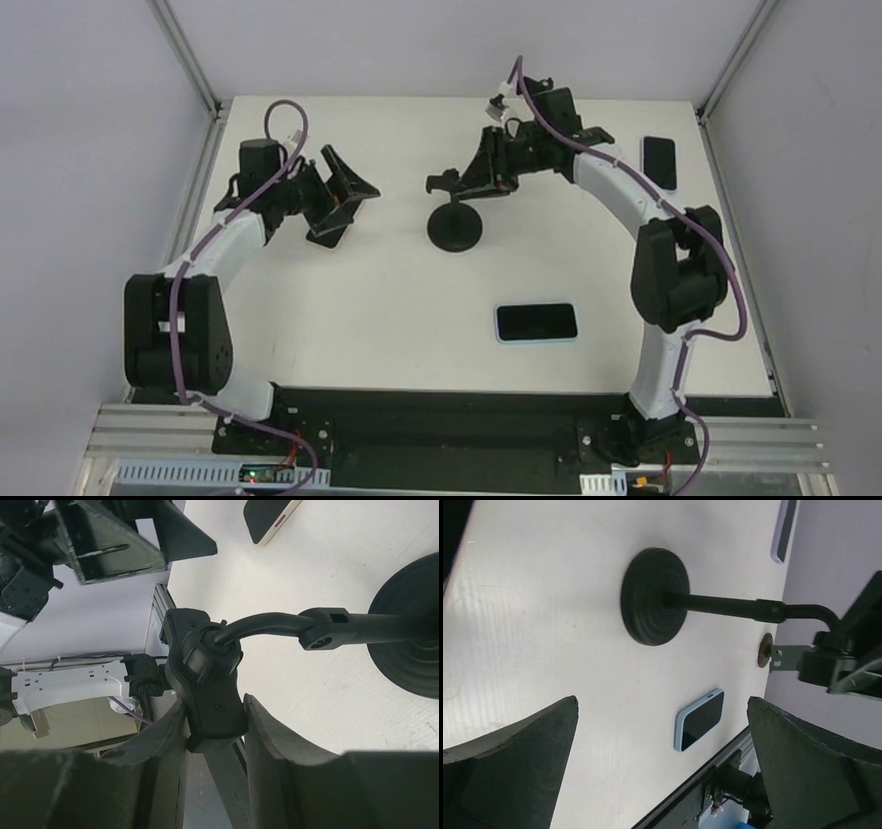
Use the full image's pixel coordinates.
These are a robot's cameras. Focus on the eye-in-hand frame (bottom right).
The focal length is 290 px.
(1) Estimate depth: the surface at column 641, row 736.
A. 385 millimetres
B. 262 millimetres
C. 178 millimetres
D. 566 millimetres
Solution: A
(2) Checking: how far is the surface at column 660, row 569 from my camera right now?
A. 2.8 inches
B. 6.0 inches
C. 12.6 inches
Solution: C
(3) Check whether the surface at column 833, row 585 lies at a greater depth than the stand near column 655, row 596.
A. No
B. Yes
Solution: B
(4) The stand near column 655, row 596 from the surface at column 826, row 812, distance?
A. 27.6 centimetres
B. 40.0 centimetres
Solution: A
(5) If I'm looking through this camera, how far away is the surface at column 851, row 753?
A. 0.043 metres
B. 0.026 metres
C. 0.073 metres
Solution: C
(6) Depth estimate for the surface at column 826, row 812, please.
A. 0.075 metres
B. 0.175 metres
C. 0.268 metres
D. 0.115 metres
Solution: A
